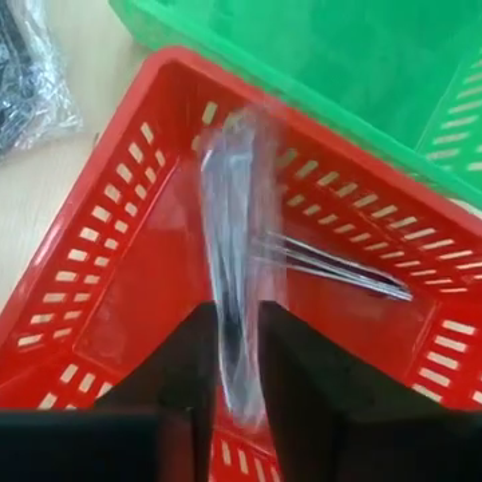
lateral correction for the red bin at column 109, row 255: left 1.7 in
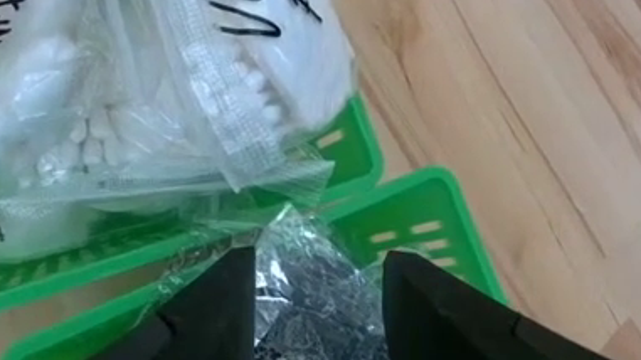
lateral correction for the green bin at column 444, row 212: right 2.0 in
